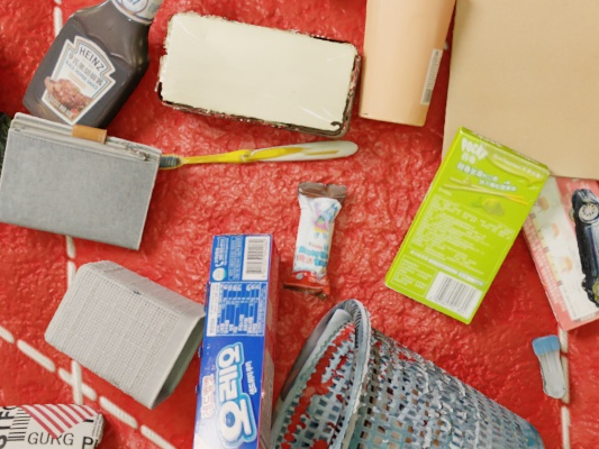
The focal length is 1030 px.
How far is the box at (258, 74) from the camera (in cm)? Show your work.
Edge pixels: (160, 57), (355, 94)
Real size across the view ≈ 17.2 cm
Size in the image = √((355 - 160)² + (94 - 57)²) = 198 px
Distance from the camera = focal length × real size / size in the image = 1030 × 17.2 / 198 = 89.5 cm
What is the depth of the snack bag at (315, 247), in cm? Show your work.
Edge pixels: (323, 183), (308, 293)
Real size across the view ≈ 10.0 cm
Size in the image = √((323 - 308)² + (293 - 183)²) = 111 px
Distance from the camera = focal length × real size / size in the image = 1030 × 10.0 / 111 = 92.8 cm
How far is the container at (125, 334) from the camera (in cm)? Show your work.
Edge pixels: (62, 297), (189, 364)
Real size across the view ≈ 12.6 cm
Size in the image = √((189 - 62)² + (364 - 297)²) = 144 px
Distance from the camera = focal length × real size / size in the image = 1030 × 12.6 / 144 = 90.1 cm
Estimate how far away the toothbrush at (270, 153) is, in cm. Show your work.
Edge pixels: (159, 164), (358, 148)
Real size across the view ≈ 18.0 cm
Size in the image = √((358 - 159)² + (164 - 148)²) = 200 px
Distance from the camera = focal length × real size / size in the image = 1030 × 18.0 / 200 = 92.7 cm
